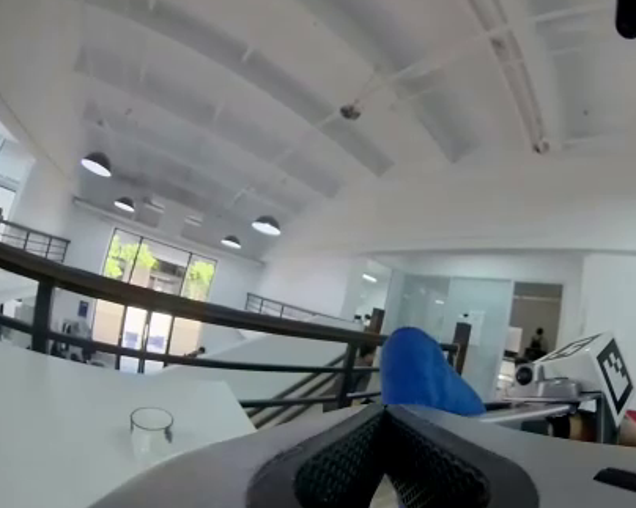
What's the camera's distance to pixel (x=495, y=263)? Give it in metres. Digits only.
3.94
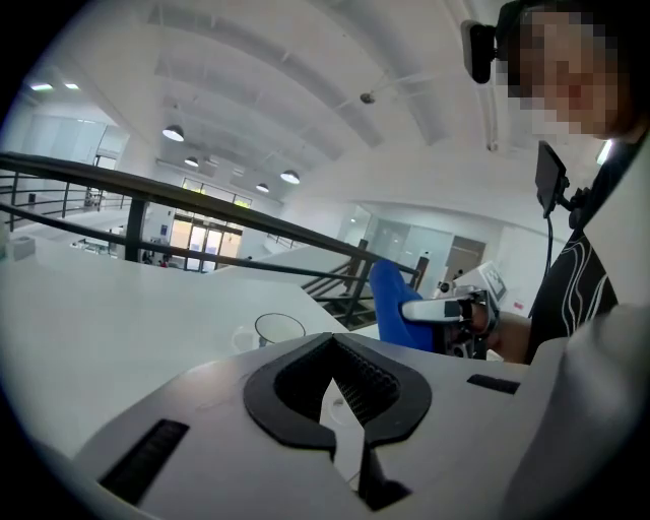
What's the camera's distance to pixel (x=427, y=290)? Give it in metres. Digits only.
4.33
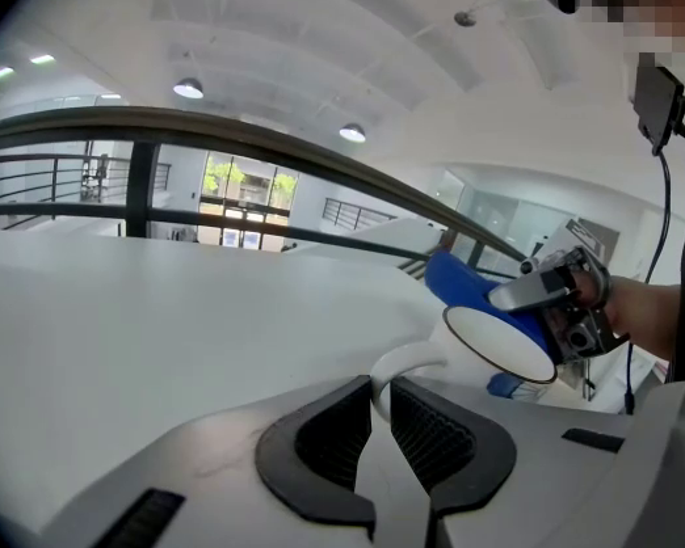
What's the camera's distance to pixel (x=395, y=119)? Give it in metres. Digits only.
4.41
